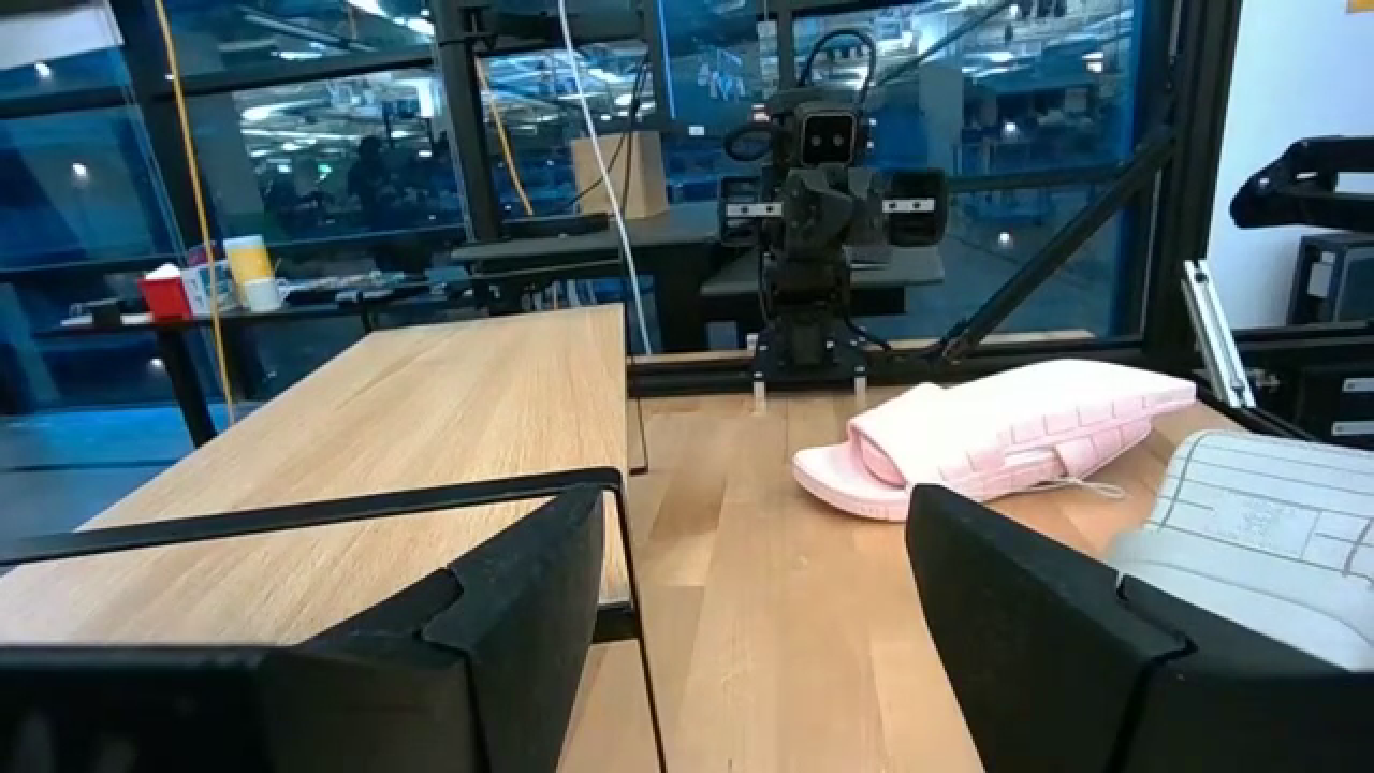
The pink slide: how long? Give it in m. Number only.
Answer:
0.299
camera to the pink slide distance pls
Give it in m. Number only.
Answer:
0.480
